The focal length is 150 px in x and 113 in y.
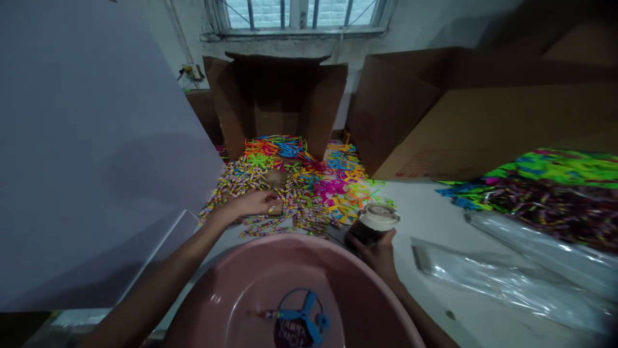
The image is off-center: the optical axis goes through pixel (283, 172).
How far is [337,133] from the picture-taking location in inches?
48.40

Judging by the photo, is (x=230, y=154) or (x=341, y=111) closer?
(x=230, y=154)

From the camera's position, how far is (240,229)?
47.1cm

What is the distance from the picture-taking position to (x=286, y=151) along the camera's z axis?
2.731ft

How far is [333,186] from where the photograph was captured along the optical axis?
645 millimetres

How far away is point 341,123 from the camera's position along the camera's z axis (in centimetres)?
110.0

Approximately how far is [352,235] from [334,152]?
2.287ft

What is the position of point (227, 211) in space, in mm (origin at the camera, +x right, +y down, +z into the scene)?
(-101, 93, 274)

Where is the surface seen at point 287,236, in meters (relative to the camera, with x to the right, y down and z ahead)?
(0.009, 0.187, 0.338)

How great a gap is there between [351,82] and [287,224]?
1.114 metres

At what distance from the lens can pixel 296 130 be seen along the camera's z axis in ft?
3.496

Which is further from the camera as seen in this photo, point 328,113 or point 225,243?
point 328,113

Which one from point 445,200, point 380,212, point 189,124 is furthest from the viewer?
point 445,200

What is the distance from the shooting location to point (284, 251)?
0.327 metres

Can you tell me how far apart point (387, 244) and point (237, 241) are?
14.81 inches

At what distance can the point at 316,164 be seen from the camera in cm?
77.4

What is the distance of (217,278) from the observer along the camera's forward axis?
28.0cm

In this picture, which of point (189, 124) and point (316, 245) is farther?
point (189, 124)

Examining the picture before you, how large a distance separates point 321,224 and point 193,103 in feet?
3.143

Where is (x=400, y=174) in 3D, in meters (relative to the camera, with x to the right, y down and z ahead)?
(0.493, 0.010, 0.642)

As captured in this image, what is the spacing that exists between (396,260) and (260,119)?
3.680 feet

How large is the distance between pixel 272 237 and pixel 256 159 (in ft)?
1.657

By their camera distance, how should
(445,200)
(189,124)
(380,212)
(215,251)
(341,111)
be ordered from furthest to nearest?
(341,111) > (445,200) > (189,124) > (215,251) > (380,212)
